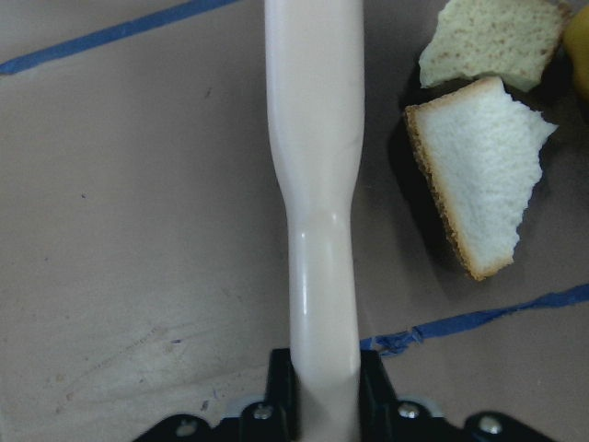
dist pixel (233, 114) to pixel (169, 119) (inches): 1.6
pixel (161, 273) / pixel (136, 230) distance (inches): 1.2
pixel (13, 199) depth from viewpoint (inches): 11.1
